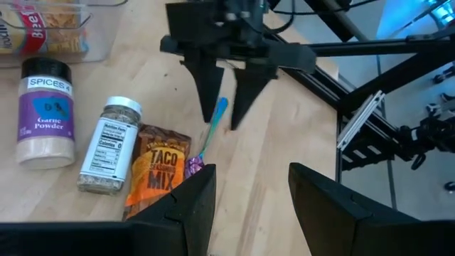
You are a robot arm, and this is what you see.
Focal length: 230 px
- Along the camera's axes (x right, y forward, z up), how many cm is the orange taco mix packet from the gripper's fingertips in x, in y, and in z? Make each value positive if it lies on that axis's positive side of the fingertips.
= (-10.0, 16.8, -2.8)
